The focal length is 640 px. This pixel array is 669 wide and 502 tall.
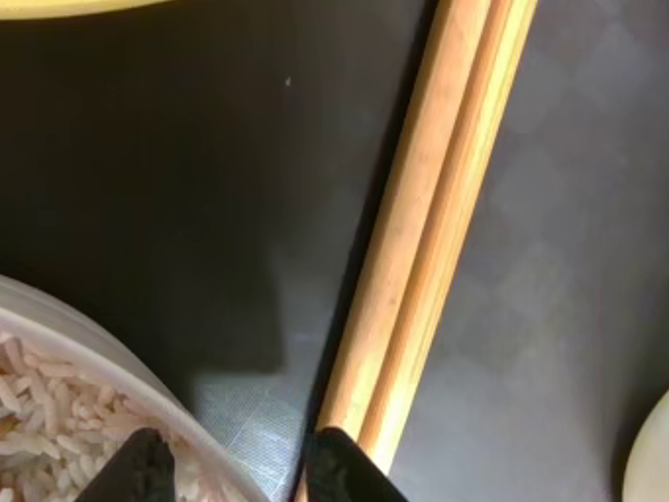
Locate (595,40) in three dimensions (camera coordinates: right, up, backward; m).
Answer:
(0.044, 0.036, -0.117)

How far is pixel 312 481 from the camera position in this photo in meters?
0.08

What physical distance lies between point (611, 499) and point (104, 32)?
133 millimetres

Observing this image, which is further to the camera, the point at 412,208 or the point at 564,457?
the point at 564,457

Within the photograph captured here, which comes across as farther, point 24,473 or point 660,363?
point 660,363

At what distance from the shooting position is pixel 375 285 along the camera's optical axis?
112 millimetres

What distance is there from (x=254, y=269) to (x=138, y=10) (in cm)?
4.5

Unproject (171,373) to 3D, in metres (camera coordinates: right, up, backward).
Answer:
(-0.027, -0.021, -0.105)

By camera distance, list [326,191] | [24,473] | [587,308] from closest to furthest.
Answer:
[24,473], [326,191], [587,308]

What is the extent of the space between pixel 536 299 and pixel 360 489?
0.06 meters

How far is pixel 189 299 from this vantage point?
10.3 cm

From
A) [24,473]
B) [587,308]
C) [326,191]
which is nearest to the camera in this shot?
[24,473]

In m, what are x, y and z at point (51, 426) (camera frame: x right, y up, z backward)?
(-0.040, -0.025, -0.086)

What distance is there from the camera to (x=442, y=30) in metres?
0.10

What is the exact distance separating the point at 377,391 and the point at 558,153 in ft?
0.17

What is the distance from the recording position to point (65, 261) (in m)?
0.10

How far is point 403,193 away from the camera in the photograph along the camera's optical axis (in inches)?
4.26

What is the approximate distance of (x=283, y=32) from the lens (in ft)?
0.32

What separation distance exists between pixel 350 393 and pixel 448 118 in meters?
0.05

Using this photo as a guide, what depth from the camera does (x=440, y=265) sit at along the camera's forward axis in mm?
113

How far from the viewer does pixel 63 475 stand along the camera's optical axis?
0.09 m

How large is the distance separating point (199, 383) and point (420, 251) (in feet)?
0.14
